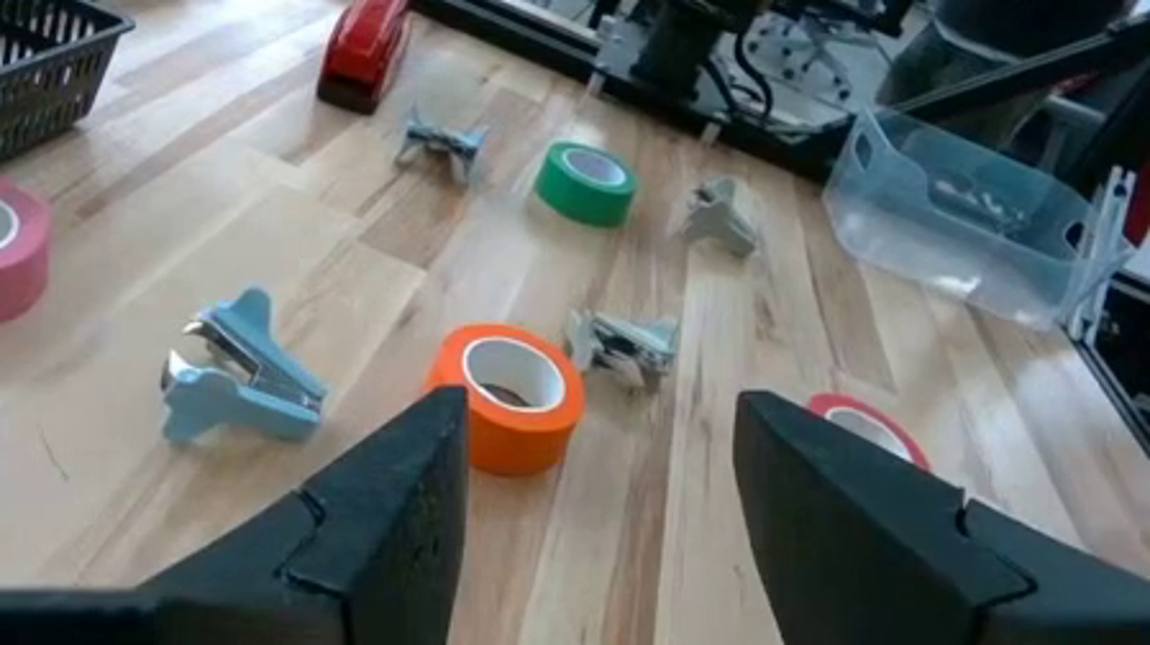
**Question:** Moving sideways at a steady speed, the light-blue staple remover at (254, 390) would exit the picture quickest by heading which way, right or left?
[A] left
[B] right
**Answer:** A

**Question:** Placing cropped thumbnails of the green tape roll and the light-blue staple remover side by side in their original left-to-right order, which would be at the right end, the green tape roll or the light-blue staple remover?
[A] the green tape roll
[B] the light-blue staple remover
**Answer:** A

**Question:** A robot ignoring depth compares the image sizes of the green tape roll and the light-blue staple remover. Would it overestimate or underestimate the true size of the light-blue staple remover relative to the green tape roll?
[A] overestimate
[B] underestimate
**Answer:** A

**Question:** To stretch a string straight from the camera to one object, which needs the shorter string, the light-blue staple remover or the green tape roll?
[A] the green tape roll
[B] the light-blue staple remover
**Answer:** B

